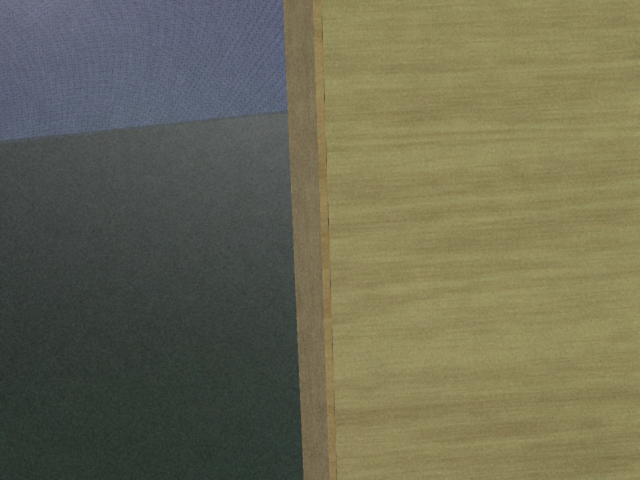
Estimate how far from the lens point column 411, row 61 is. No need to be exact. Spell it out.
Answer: forty-six centimetres
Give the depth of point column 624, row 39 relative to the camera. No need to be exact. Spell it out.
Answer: forty-seven centimetres
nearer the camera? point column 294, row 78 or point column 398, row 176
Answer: point column 398, row 176
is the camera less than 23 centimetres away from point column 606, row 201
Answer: no
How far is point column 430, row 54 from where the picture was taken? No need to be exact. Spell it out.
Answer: forty-six centimetres
